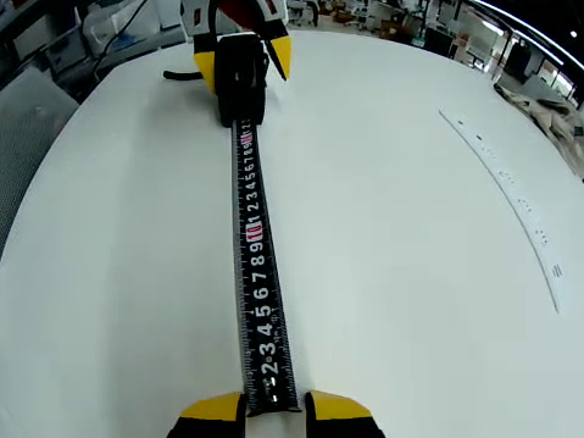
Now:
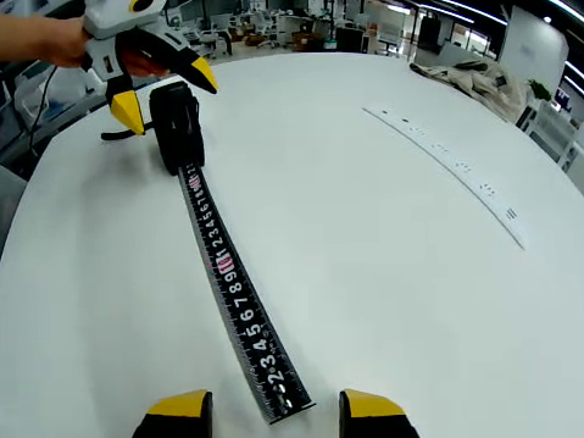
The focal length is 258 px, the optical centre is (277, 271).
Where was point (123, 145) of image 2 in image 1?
[183, 87]
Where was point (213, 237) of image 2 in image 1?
[250, 200]
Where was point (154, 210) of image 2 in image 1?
[197, 158]
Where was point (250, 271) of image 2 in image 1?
[278, 246]
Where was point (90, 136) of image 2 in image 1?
[154, 71]
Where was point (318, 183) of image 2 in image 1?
[376, 175]
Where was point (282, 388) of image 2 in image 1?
[272, 381]
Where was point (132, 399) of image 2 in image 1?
[121, 345]
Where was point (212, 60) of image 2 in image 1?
[296, 26]
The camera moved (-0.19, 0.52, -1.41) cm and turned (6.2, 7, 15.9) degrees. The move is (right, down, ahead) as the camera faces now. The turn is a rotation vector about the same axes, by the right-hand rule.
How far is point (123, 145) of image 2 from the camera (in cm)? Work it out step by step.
Match in image 1: (183, 87)
Lens distortion: too large to triangulate
Depth ≈ 29.0 cm
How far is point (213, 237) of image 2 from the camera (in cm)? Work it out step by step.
Match in image 1: (250, 200)
Lens distortion: small
Without the rotation = (250, 200) rotated by (-6.2, -7, -15.9) degrees = (204, 242)
Parallax in x = 204 − 213 = -9 px, too small to triangulate
Depth ≈ 18.1 cm
